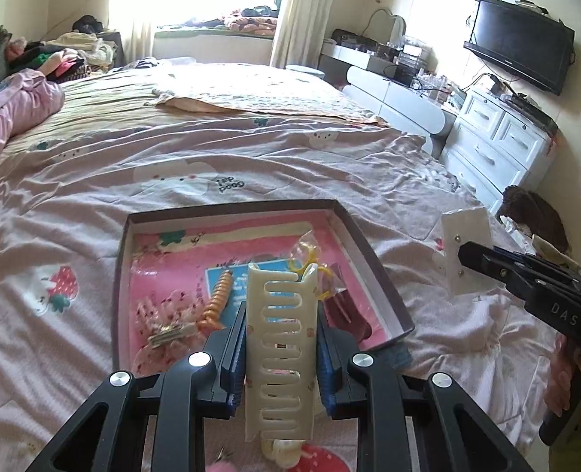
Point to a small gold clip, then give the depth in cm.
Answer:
[171,334], 20.6 cm

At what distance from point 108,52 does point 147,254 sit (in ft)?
7.15

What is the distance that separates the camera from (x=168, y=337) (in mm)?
203

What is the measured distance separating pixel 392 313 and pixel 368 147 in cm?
48.6

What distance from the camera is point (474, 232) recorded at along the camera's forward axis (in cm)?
16.2

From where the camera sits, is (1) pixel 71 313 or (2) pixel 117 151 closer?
(1) pixel 71 313

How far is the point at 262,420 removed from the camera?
8.3 centimetres

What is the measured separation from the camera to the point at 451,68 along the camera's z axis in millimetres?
1387

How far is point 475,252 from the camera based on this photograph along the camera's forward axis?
0.15 m

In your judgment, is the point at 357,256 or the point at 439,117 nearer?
the point at 357,256

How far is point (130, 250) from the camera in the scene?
28.2 cm

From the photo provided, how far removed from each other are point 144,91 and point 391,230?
3.276 ft

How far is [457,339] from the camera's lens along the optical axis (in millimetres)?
275

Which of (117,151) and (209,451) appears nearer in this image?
(209,451)

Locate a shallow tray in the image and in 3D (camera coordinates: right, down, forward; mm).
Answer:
(383,282), at (114, 56, 306)

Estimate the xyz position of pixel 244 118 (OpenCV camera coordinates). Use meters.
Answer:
(-0.110, -0.292, 0.603)

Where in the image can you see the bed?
[237,154]

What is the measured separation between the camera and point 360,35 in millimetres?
2210

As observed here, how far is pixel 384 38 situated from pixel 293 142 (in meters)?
2.82

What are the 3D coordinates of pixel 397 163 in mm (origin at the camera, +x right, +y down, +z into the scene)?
(274, -188, 623)

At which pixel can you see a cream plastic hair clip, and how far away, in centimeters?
[280, 351], 8.8 centimeters

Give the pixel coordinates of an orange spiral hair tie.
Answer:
(218, 302)
